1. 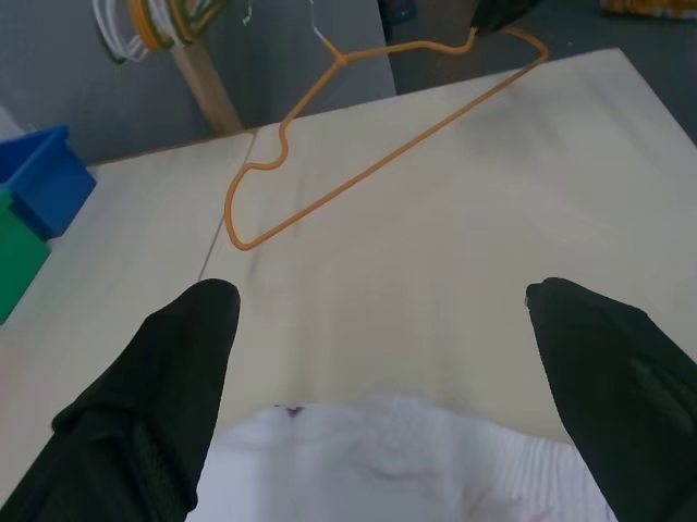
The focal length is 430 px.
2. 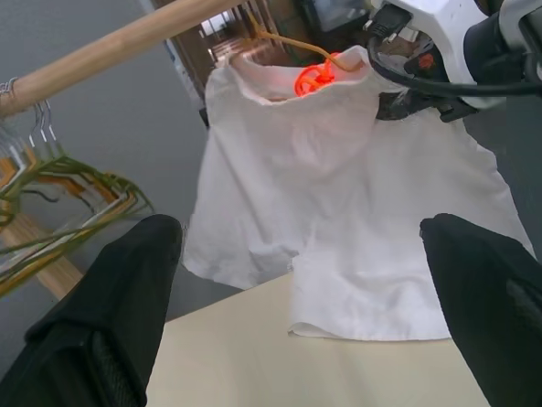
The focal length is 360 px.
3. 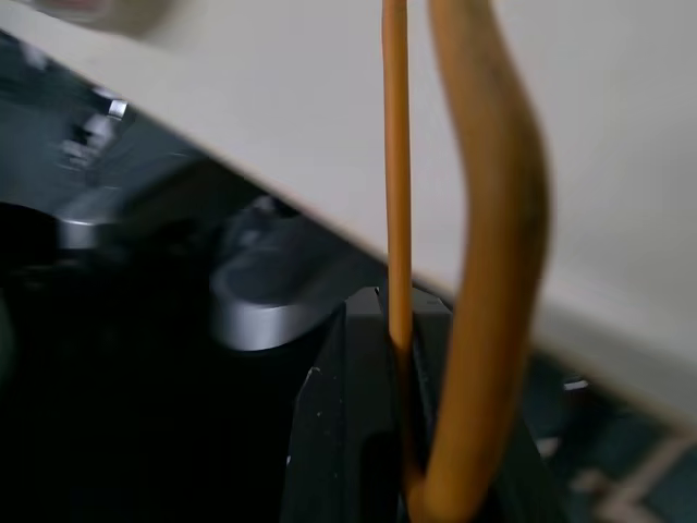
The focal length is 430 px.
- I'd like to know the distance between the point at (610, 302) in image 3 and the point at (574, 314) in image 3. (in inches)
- 0.4 inches
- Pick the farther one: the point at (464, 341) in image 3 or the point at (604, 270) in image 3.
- The point at (604, 270) in image 3
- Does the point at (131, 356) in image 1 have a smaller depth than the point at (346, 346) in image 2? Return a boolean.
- True
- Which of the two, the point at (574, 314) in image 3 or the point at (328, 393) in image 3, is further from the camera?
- The point at (574, 314) in image 3
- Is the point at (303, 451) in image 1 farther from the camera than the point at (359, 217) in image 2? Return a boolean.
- False
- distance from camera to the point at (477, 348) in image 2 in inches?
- 3.0 inches
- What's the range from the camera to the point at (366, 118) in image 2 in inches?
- 14.9 inches
